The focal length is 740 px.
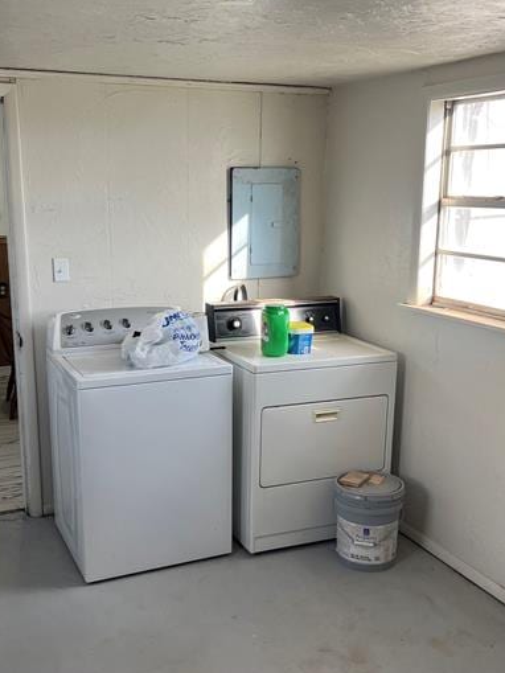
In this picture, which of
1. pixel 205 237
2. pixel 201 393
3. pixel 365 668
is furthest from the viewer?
pixel 205 237

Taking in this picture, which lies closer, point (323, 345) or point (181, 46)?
point (181, 46)

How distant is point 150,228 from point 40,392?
98 centimetres

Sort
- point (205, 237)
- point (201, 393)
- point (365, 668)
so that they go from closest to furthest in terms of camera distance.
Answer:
1. point (365, 668)
2. point (201, 393)
3. point (205, 237)

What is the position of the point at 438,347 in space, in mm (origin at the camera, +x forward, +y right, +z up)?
(3335, 820, -49)

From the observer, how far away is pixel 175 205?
12.3 feet

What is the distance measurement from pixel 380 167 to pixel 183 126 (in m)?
0.99

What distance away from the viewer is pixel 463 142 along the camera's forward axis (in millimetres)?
3288

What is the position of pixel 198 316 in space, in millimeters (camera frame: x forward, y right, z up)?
(3465, -250, 91)

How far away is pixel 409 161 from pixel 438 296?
0.63 meters

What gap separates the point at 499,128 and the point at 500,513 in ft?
5.10

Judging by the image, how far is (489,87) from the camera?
9.75 feet

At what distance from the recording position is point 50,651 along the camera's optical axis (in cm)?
260

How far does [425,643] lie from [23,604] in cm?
156

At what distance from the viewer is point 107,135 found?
140 inches

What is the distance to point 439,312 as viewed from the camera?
10.8 ft

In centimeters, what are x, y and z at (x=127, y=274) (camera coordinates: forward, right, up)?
(370, -62, 31)

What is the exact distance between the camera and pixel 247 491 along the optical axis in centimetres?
333

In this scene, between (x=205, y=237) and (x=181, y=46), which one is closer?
(x=181, y=46)

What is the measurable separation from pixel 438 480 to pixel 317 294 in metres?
1.33

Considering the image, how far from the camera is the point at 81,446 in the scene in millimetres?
2955

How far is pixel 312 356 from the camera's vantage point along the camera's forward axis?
11.3ft
